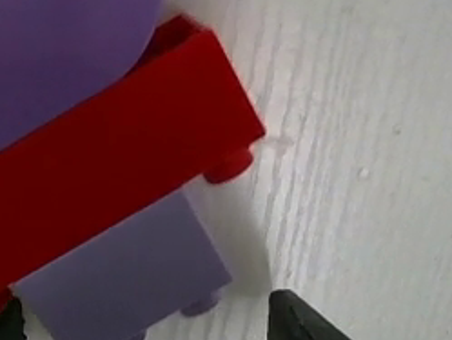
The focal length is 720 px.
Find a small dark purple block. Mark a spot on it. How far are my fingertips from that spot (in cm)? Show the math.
Where the fingertips would meet: at (145, 311), depth ≈ 14.9 cm
Small dark purple block: at (157, 266), depth ≈ 11.9 cm
Ahead = object depth - fingertip depth = 11.9 - 14.9 = -3.0 cm
Right of the fingertips ≈ 0.3 cm
Down from the fingertips ≈ -1.1 cm
Total distance = sqrt(ahead^2 + right^2 + down^2) = sqrt((-3.0)^2 + 0.3^2 + (-1.1)^2) = 3.2 cm
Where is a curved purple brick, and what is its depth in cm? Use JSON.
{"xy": [55, 39], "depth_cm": 10.3}
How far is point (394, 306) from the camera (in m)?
0.161
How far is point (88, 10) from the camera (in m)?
0.102
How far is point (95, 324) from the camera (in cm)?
12.4
